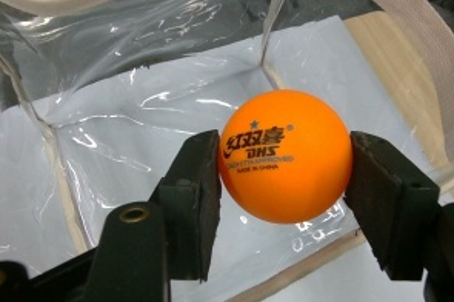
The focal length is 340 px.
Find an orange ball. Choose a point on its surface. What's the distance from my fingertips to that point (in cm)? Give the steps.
Where the fingertips would meet: at (282, 157), depth ≈ 11.2 cm
Orange ball: at (285, 147), depth ≈ 6.9 cm
Forward = object depth - fingertip depth = 6.9 - 11.2 = -4.3 cm
Right of the fingertips ≈ -0.3 cm
Down from the fingertips ≈ -0.5 cm
Distance = sqrt(forward^2 + right^2 + down^2) = sqrt((-4.3)^2 + (-0.3)^2 + (-0.5)^2) = 4.3 cm
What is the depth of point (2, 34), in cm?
20.2
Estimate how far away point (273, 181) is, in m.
0.07
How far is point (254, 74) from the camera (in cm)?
37.6
